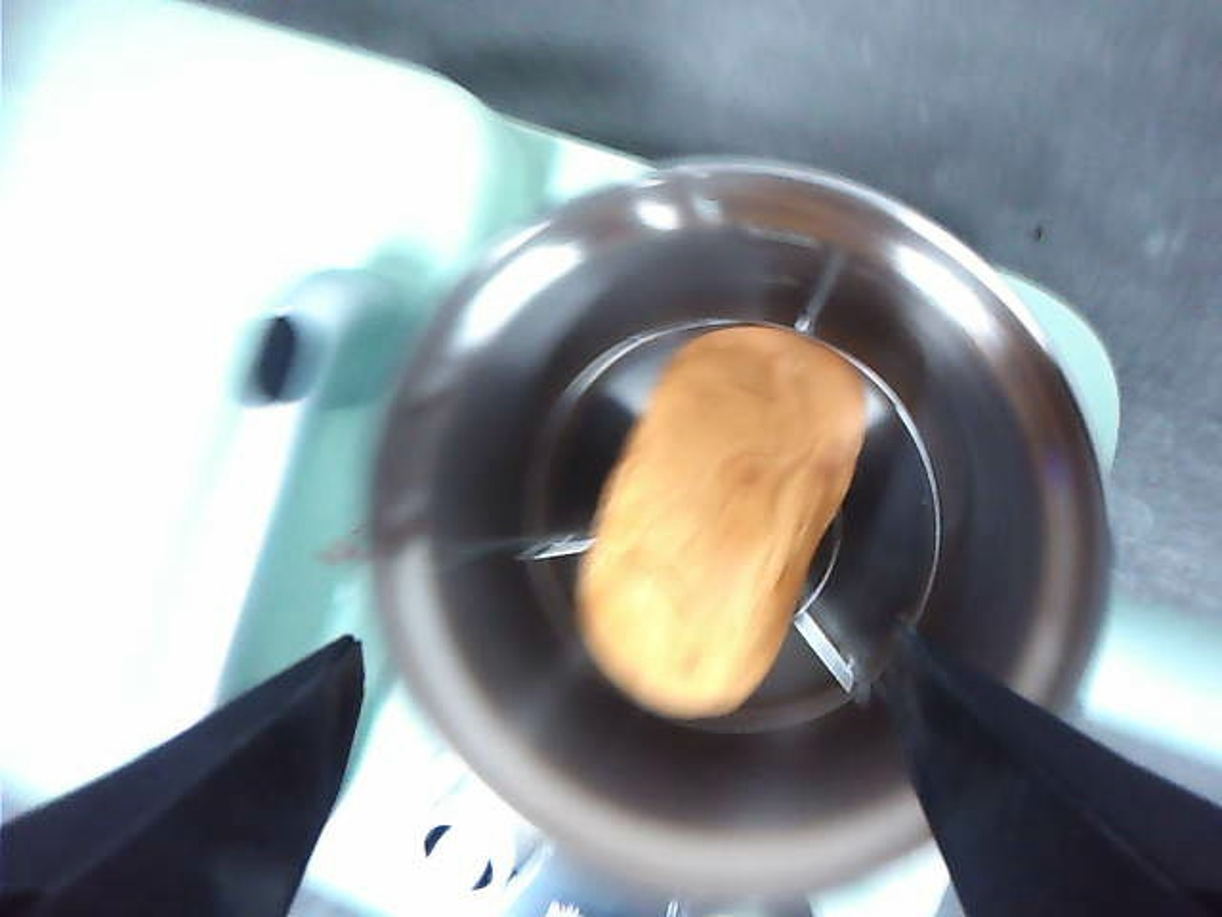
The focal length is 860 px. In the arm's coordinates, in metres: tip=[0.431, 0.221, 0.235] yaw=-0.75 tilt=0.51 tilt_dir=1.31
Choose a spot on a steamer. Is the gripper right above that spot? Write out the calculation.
Steamer: at (995, 344)
Going straight down, the gripper lands at: (709, 611)
Error right in the picture ≈ 0.056 m
Error up in the picture ≈ 0.054 m
Picture right, in the arm's axes = (cos(yaw), sin(yaw)) = (cos(-0.75), sin(-0.75)) = (0.732, -0.682)
Picture up, in the arm's axes = (-sin(yaw), cos(yaw)) = (0.682, 0.732)
Move = error right · picture right + error up · picture up = 0.056 · (0.732, -0.682) + 0.054 · (0.682, 0.732) = (0.078, 0.001) m
Goal = tip + move = (0.431, 0.221) + (0.078, 0.001) = (0.509, 0.222) m
Distance to move = √(0.078² + 0.001²) = 0.078 m
Lined up (within 0.02 m)? 0.078 ≥ 0.02, so no
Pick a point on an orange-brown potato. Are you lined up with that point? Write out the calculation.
Orange-brown potato: at (726, 512)
Going straight down, the gripper lands at: (709, 611)
Error right in the picture ≈ 0.004 m
Error up in the picture ≈ 0.023 m
Picture right, in the arm's axes = (cos(yaw), sin(yaw)) = (cos(-0.75), sin(-0.75)) = (0.732, -0.682)
Picture up, in the arm's axes = (-sin(yaw), cos(yaw)) = (0.682, 0.732)
Move = error right · picture right + error up · picture up = 0.004 · (0.732, -0.682) + 0.023 · (0.682, 0.732) = (0.019, 0.014) m
Goal = tip + move = (0.431, 0.221) + (0.019, 0.014) = (0.450, 0.235) m
Distance to move = √(0.019² + 0.014²) = 0.024 m
Lined up (within 0.02 m)? 0.024 ≥ 0.02, so no
